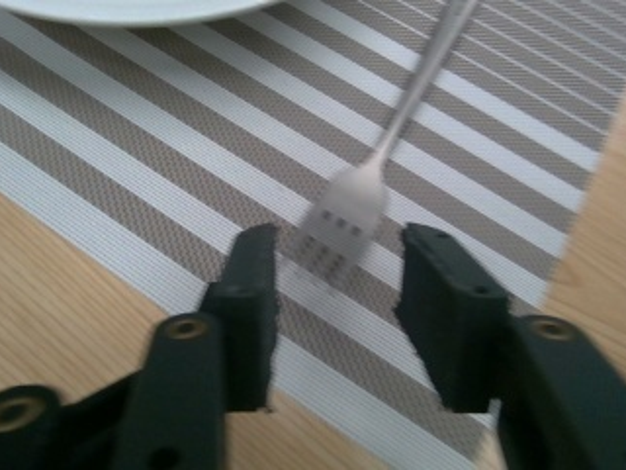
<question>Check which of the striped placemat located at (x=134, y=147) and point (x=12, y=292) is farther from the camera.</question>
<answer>The striped placemat located at (x=134, y=147) is further.</answer>
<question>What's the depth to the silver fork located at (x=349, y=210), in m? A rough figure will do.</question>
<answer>About 0.16 m.</answer>
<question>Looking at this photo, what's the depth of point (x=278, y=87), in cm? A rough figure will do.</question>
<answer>I'd say 17 cm.</answer>
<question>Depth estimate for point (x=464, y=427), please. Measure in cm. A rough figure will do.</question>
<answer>It's about 13 cm away.</answer>
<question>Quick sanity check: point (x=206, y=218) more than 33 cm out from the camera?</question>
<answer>No</answer>
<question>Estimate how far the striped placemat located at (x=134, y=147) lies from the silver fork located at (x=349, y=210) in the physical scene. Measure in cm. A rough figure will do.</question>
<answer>Looks like 8 cm.</answer>
